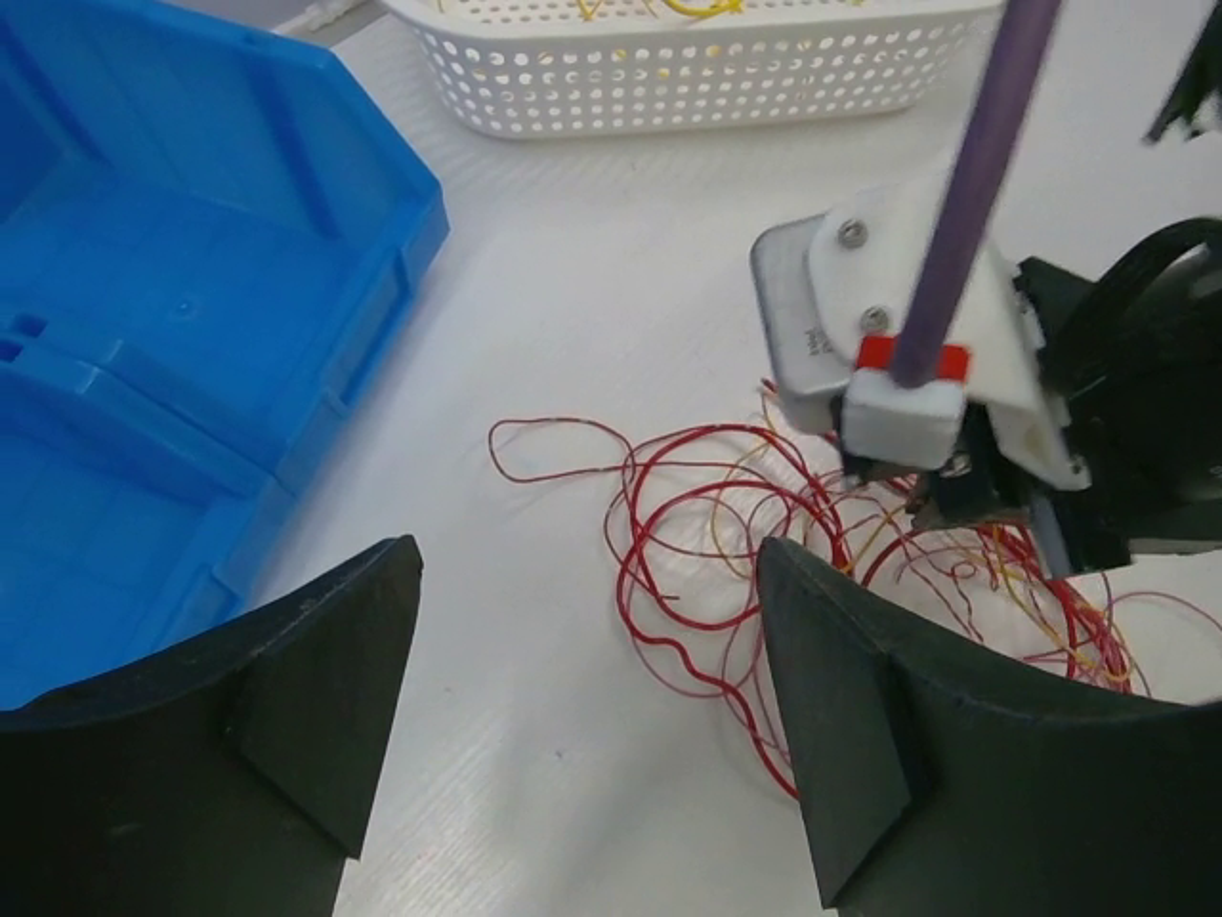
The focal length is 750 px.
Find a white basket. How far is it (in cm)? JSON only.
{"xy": [524, 67], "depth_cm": 35.8}
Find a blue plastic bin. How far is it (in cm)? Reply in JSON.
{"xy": [222, 228], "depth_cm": 38.5}
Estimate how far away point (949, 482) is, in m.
0.180
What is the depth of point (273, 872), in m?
0.088
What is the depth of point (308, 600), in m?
0.106
